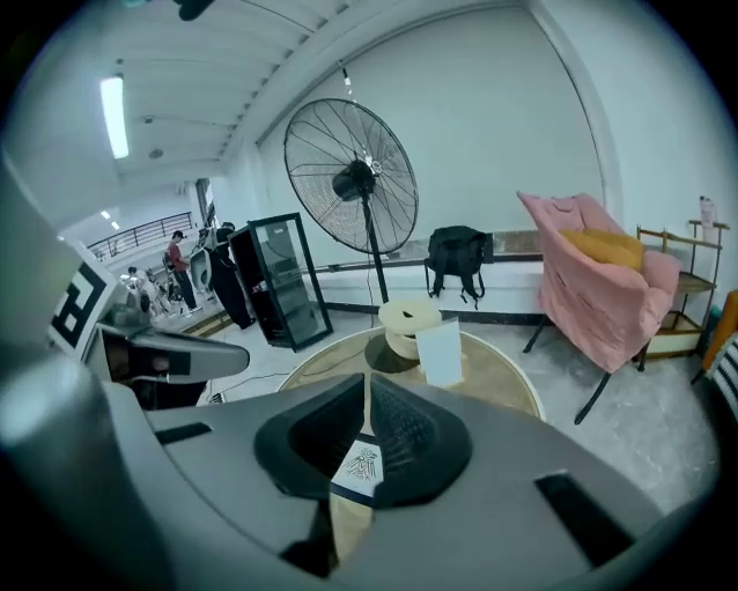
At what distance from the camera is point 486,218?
1029 mm

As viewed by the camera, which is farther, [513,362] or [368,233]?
[368,233]

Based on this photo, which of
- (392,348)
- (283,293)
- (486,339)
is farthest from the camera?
(283,293)

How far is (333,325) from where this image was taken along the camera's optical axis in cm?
167.3

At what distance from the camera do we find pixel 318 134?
24.26 inches

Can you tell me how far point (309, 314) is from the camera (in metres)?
1.438

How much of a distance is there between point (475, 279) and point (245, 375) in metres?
1.851

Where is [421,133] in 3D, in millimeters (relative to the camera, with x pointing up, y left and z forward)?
(1198, -390, 981)

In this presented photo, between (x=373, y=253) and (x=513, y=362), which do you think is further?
(x=373, y=253)

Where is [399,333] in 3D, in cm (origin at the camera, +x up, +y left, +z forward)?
(-9.1, -7.2, 40.6)

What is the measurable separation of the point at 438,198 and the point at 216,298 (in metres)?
3.377

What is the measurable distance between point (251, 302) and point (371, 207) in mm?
1287

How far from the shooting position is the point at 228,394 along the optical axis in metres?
0.965

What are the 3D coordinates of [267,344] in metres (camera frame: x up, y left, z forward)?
(-0.488, 1.007, 1.575)

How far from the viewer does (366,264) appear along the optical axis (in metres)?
1.808

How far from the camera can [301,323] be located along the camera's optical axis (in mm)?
1396

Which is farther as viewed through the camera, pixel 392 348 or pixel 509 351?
pixel 509 351

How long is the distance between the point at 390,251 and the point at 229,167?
3542 mm

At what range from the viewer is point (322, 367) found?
506mm

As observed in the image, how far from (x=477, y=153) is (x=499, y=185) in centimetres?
26.7

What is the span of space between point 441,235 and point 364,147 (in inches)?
29.44

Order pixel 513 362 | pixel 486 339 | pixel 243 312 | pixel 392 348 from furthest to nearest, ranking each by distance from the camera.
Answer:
pixel 243 312
pixel 486 339
pixel 392 348
pixel 513 362

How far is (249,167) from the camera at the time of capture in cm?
188.7
